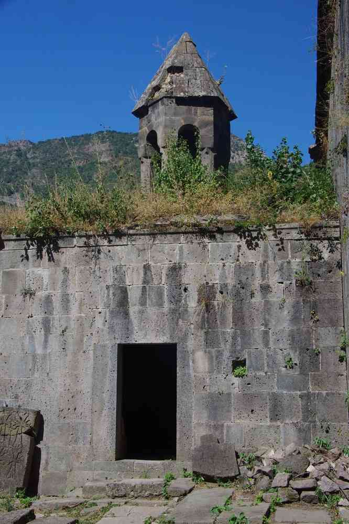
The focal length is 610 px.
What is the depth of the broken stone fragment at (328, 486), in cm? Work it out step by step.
Edge pixels: (319, 479), (338, 492)
Physical span ≈ 25.8 cm
Apparent span = √((338 - 319)² + (492 - 479)²) = 23 px
Distance from the camera = focal length · physical span / apparent span = 610 · 25.8 / 23 = 684.3 cm
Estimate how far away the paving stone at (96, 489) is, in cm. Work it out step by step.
Edge pixels: (82, 490), (107, 490)
Physical span ≈ 33.0 cm
Apparent span = 107 - 82 = 25 px
Distance from the camera = focal length · physical span / apparent span = 610 · 33.0 / 25 = 805.2 cm
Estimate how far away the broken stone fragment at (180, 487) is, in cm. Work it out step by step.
Edge pixels: (166, 487), (194, 487)
Physical span ≈ 33.6 cm
Apparent span = 194 - 166 = 28 px
Distance from the camera = focal length · physical span / apparent span = 610 · 33.6 / 28 = 732.0 cm
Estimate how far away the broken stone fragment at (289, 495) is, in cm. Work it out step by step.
Edge pixels: (277, 495), (299, 495)
Physical span ≈ 24.2 cm
Apparent span = 299 - 277 = 22 px
Distance from the camera = focal length · physical span / apparent span = 610 · 24.2 / 22 = 671.0 cm
